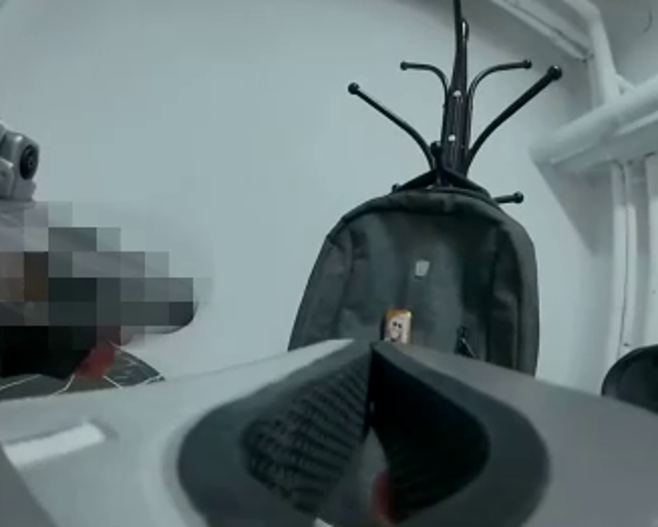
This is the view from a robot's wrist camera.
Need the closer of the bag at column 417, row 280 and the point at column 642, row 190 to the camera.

bag at column 417, row 280

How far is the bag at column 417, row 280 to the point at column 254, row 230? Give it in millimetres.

842

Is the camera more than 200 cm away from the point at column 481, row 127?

no

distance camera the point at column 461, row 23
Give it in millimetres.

388

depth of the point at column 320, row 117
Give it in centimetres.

115.2

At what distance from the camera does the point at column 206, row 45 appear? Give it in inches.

42.6

